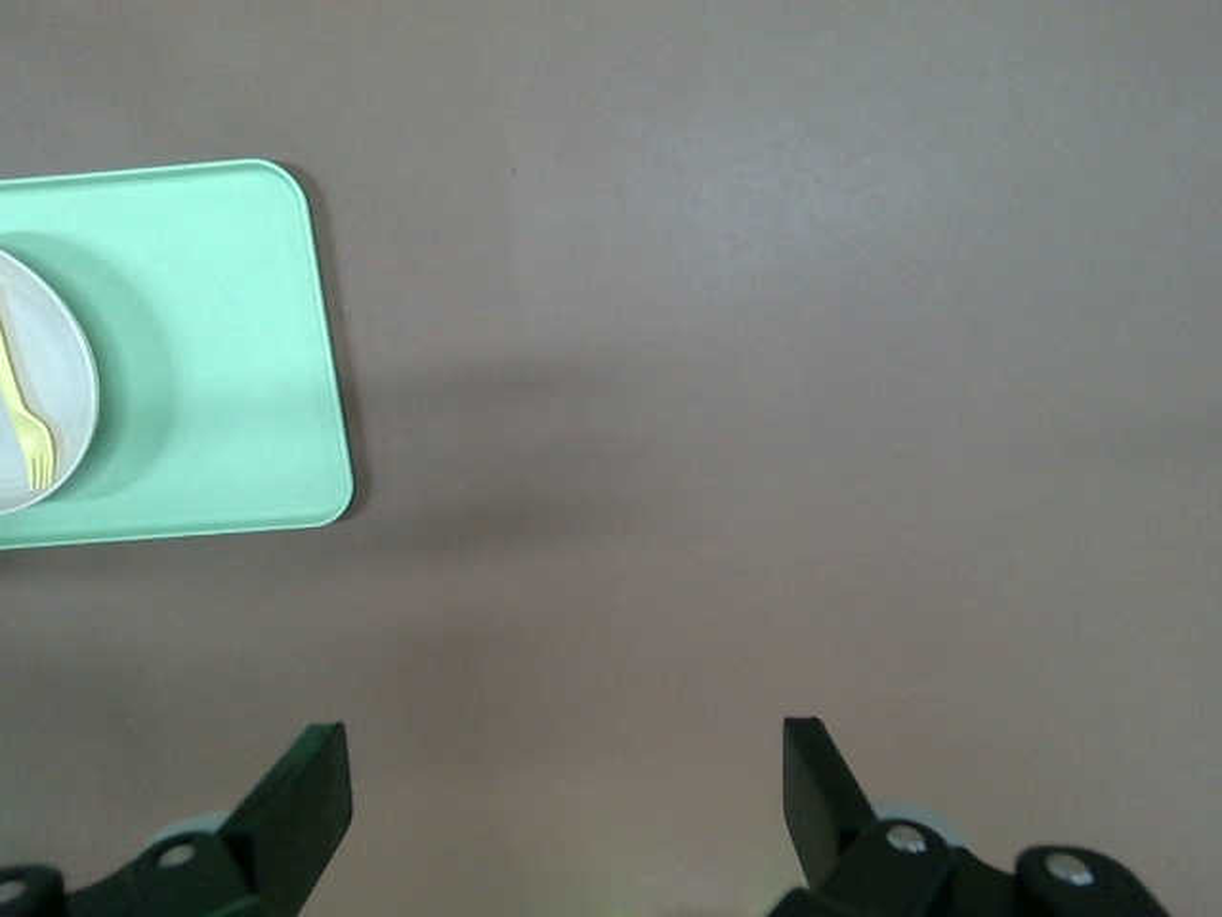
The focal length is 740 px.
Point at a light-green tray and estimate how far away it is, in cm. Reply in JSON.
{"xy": [184, 266], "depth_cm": 52.6}
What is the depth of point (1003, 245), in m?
0.512
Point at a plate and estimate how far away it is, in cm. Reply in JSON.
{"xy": [48, 348], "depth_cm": 54.0}
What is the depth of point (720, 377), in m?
0.539
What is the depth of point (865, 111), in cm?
49.4
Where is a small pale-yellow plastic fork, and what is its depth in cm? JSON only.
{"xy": [35, 440], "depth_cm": 55.2}
